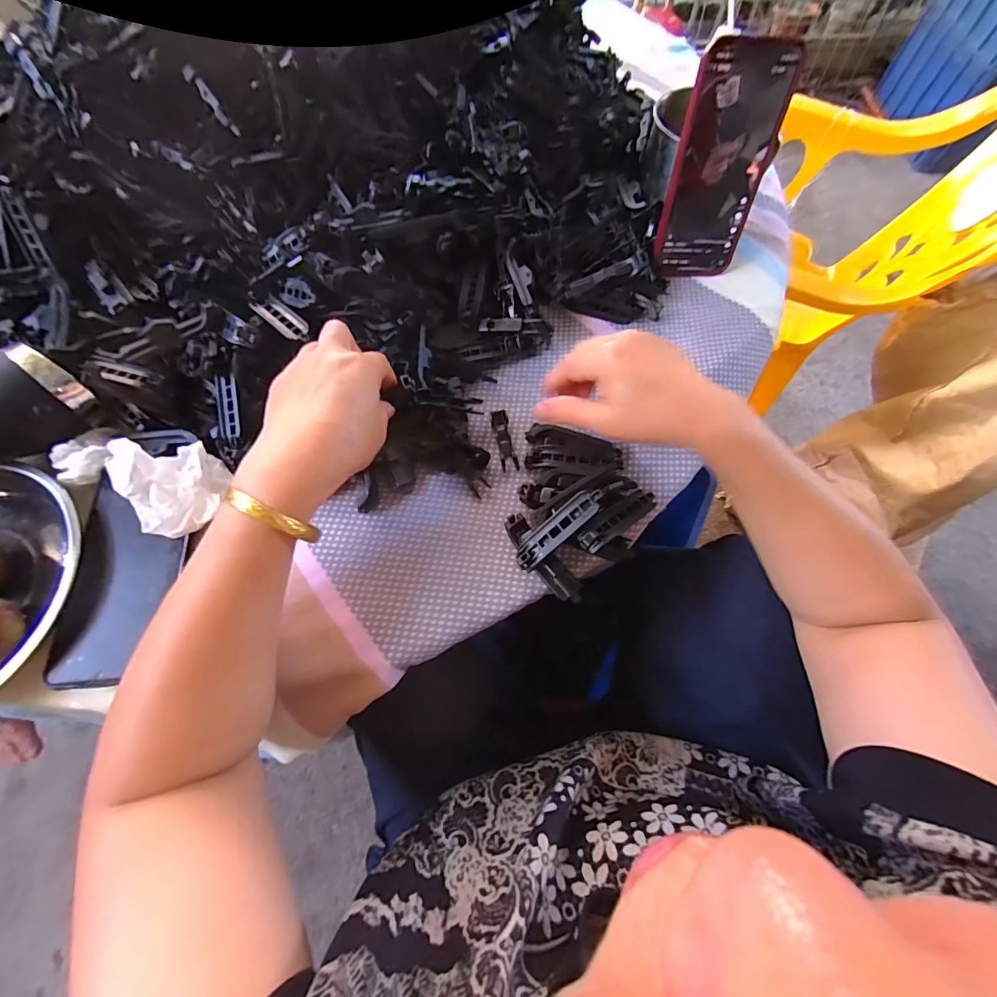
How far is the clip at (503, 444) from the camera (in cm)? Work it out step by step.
Opposite edges: (501, 409), (515, 470)
True size parallel to the image plane ≈ 5.1 cm
Size in the image = √((515 − 501)² + (470 − 409)²) = 63 px
Focal length ≈ 430 px
Depth = focal length × true size ÷ size in the image = 430 × 5.1 ÷ 63 = 34.8 cm
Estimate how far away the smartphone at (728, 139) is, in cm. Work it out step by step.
Opposite edges: (759, 35), (690, 277)
True size parallel to the image plane ≈ 21.2 cm
Size in the image = √((759 − 690)² + (277 − 35)²) = 252 px
Depth = focal length × true size ÷ size in the image = 430 × 21.2 ÷ 252 = 36.2 cm
